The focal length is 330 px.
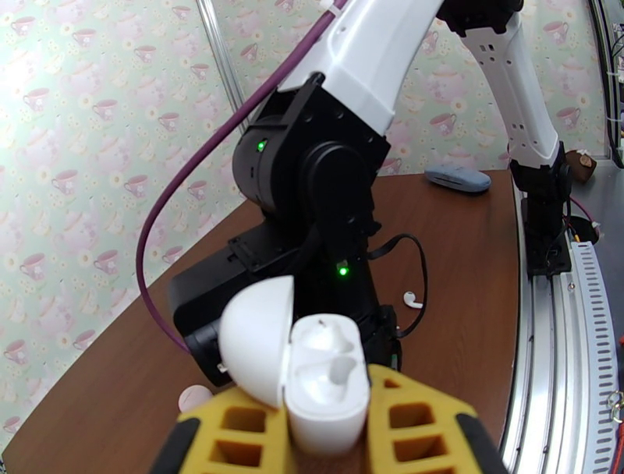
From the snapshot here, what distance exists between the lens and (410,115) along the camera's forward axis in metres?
0.750

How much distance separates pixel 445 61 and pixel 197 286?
2.338 feet

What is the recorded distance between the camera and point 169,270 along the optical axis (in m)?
0.696

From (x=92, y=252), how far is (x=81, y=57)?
46.8cm

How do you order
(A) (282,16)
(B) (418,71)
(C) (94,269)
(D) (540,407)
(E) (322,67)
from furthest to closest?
(A) (282,16), (B) (418,71), (C) (94,269), (D) (540,407), (E) (322,67)

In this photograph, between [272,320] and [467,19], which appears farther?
[467,19]

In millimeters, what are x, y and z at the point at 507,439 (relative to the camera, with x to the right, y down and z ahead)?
(166, 193, 202)

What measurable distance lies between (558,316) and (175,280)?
1.270ft

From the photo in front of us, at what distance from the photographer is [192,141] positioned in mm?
835

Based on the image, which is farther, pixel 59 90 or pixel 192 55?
pixel 192 55

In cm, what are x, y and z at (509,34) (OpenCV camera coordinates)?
(17.7, -17.6, 22.6)

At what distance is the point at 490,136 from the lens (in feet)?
2.207

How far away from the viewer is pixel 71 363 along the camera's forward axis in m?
0.488

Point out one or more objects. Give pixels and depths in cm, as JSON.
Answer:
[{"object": "white charging case", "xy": [327, 383], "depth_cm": 6.7}]

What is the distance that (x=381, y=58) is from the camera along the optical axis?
0.563 feet

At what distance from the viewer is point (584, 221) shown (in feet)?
1.305

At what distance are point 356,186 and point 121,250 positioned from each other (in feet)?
2.216

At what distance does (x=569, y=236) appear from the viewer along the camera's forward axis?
1.279 ft
